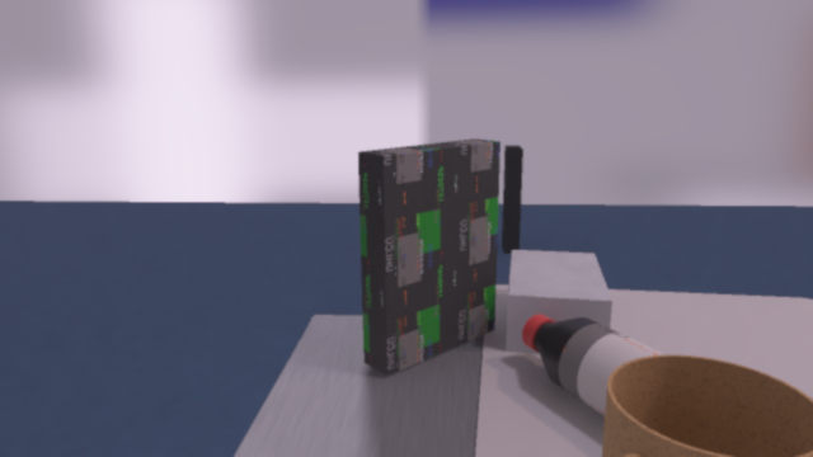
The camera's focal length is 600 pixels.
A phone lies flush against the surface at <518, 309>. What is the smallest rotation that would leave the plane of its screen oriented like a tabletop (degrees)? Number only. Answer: 90
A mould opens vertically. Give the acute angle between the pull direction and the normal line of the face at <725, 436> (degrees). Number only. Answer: 90
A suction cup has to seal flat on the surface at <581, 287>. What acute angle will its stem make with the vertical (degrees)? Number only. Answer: 0
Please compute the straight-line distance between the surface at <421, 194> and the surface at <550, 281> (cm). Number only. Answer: 16
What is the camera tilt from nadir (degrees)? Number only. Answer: 76
